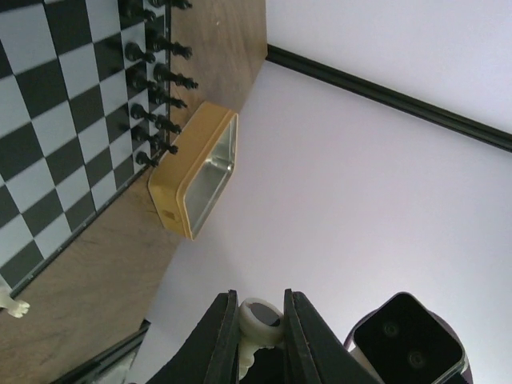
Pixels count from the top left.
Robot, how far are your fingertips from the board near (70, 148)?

Estimated at 23 centimeters.

